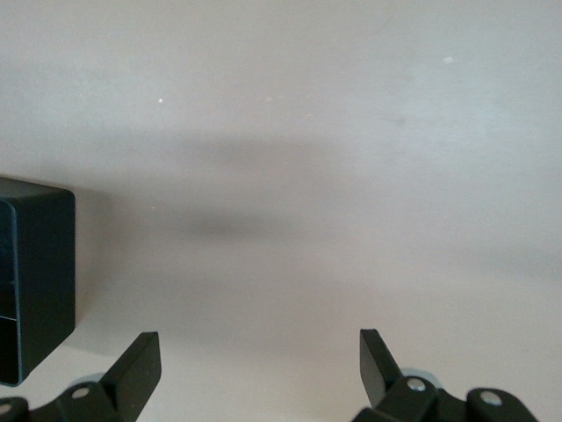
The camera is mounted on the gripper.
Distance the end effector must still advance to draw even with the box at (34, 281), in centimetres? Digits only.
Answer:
23.6
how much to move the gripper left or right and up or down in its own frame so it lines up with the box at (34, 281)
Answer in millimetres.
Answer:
left 283, then down 50
